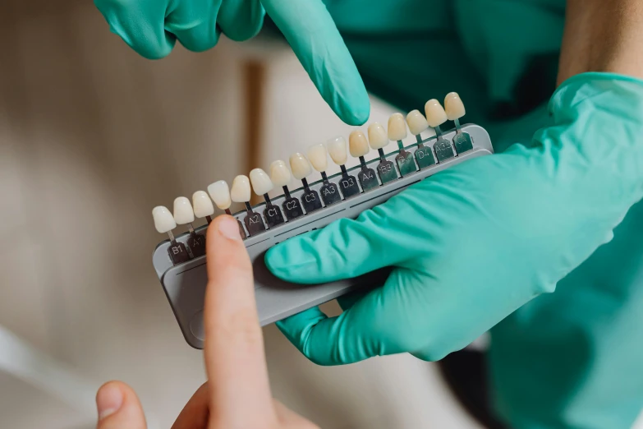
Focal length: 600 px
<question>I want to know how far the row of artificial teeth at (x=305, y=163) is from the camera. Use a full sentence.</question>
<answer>Looking through the camera, the row of artificial teeth at (x=305, y=163) is about 0.338 m away.</answer>
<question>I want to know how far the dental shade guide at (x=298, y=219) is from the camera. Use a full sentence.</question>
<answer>Looking through the camera, the dental shade guide at (x=298, y=219) is about 0.336 m away.</answer>
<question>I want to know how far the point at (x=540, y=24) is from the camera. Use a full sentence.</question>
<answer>Looking through the camera, the point at (x=540, y=24) is about 0.418 m away.</answer>
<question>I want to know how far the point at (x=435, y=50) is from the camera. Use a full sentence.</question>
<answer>Looking through the camera, the point at (x=435, y=50) is about 0.467 m away.</answer>
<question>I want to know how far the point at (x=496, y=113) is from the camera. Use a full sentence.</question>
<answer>Looking through the camera, the point at (x=496, y=113) is about 0.454 m away.</answer>
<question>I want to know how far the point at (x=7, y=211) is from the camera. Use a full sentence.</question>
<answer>Looking through the camera, the point at (x=7, y=211) is about 0.436 m away.</answer>
